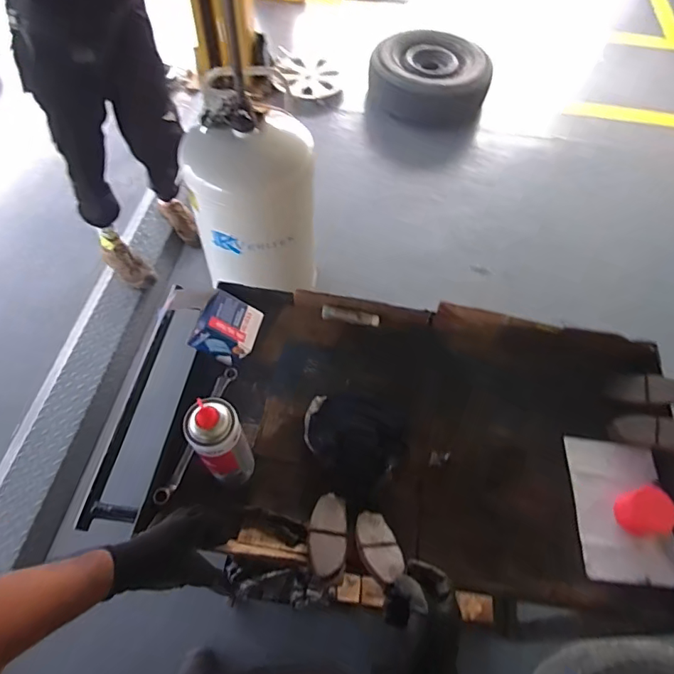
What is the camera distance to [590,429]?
0.828m

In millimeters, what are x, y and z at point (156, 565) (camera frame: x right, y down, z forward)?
(-221, 281, 596)

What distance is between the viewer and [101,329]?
6.078ft

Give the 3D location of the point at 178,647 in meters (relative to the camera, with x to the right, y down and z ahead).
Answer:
(-0.450, 0.883, 1.381)

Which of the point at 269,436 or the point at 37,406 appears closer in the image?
the point at 269,436

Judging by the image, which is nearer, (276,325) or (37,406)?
(276,325)

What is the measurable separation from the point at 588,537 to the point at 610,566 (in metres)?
0.047

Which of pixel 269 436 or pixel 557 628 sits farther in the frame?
pixel 557 628

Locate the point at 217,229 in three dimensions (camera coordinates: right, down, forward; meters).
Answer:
(-0.357, -0.321, 1.455)

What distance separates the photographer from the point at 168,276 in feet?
6.570

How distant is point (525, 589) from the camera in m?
0.695

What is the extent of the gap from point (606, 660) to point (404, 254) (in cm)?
164.2

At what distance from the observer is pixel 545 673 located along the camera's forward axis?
1.278m

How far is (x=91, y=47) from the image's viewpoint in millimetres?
1351

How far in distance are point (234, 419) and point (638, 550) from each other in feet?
2.134

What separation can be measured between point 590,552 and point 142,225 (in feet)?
6.864

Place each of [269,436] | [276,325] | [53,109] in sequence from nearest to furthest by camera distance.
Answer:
[269,436], [276,325], [53,109]

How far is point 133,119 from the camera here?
61.25 inches

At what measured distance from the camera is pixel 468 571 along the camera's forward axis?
2.332 ft

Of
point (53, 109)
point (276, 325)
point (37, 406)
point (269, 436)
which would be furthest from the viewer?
point (37, 406)

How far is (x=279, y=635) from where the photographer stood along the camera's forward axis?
4.587 ft

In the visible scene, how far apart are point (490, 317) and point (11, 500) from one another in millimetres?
1576

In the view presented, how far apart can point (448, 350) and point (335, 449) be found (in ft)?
0.898
